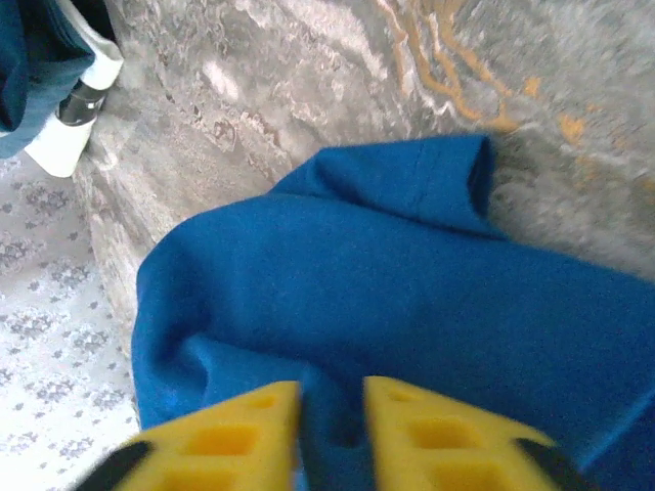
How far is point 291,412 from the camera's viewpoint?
0.075 m

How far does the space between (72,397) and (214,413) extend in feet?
2.355

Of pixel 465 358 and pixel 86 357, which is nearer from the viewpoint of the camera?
pixel 465 358

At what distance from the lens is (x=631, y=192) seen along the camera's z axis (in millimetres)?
83

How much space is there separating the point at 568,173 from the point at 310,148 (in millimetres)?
92

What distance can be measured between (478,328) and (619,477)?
0.129 ft

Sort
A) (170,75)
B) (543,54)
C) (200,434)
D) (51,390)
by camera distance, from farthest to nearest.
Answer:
(51,390), (170,75), (543,54), (200,434)

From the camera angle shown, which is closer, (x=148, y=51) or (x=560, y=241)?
(x=560, y=241)

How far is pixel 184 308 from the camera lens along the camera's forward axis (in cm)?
14.5

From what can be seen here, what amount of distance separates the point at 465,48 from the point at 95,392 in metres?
0.760

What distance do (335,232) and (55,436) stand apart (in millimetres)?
740

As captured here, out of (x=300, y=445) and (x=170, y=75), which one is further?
(x=170, y=75)

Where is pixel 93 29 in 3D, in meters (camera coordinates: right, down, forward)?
(-0.162, -0.149, 0.272)

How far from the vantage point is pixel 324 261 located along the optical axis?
0.120m

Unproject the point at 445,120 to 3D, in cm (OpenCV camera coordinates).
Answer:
(3.2, -3.5, 11.0)

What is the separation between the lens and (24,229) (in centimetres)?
54.7

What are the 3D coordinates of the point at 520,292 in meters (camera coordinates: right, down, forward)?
(0.044, 0.011, 0.091)

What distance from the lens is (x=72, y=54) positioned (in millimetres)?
253

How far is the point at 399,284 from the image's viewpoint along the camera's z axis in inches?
4.16

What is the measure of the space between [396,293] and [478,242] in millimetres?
24

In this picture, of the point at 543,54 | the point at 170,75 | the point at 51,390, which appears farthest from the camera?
the point at 51,390

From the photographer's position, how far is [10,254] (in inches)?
21.35

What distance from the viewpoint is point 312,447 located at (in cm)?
8.7
